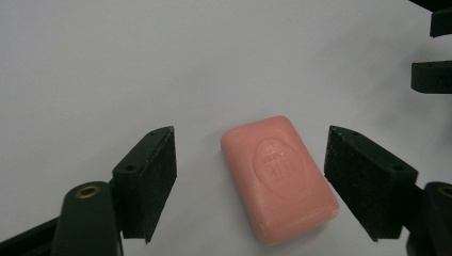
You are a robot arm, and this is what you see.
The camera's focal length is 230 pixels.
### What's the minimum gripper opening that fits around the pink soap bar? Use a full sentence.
From the image, the width of the pink soap bar is estimated at 0.051 m.

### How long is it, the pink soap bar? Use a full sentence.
At full length, the pink soap bar measures close to 0.074 m.

